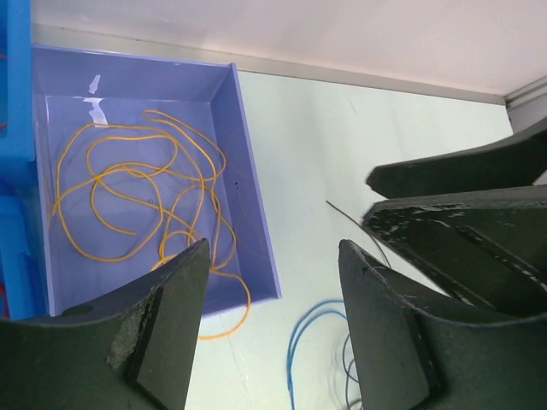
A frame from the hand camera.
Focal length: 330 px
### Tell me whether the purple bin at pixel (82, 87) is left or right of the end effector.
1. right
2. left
2.

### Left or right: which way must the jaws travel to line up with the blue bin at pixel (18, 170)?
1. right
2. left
2.

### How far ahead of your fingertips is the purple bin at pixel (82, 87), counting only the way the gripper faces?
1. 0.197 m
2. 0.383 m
1.

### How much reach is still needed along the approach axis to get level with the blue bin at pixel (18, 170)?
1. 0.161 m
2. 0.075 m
2.

